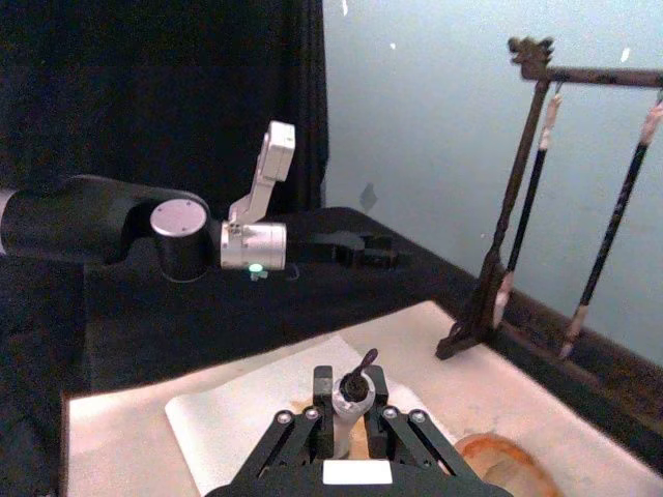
camera-to-spot at column 277, row 133 distance:
37.5 cm.
farther-by the spot at column 183, row 322 vs the spot at column 92, row 469:
20.7 cm.
farther object (the spot at column 453, row 214 | the spot at column 256, row 429):
The spot at column 453, row 214.
the spot at column 486, row 452 depth (from camera):
37.5 cm.
viewer distance to the spot at column 577, row 452:
39.8 cm.
the spot at column 277, row 133 → the spot at column 256, row 429 length:
29.0 cm.
straight-line distance the spot at column 577, row 452 to the spot at column 183, row 322:
48.8 cm.
